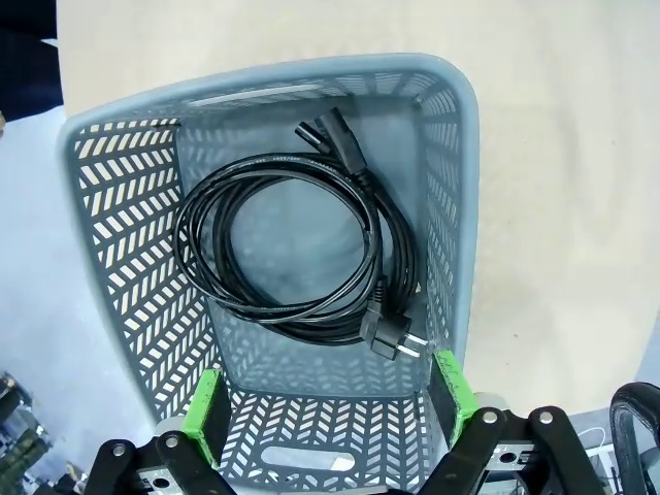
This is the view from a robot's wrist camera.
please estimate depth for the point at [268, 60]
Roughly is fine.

247 millimetres

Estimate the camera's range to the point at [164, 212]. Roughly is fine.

271 millimetres

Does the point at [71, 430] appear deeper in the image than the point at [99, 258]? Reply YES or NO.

YES

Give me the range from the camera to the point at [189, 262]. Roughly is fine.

306 millimetres

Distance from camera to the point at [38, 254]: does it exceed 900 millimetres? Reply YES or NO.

YES

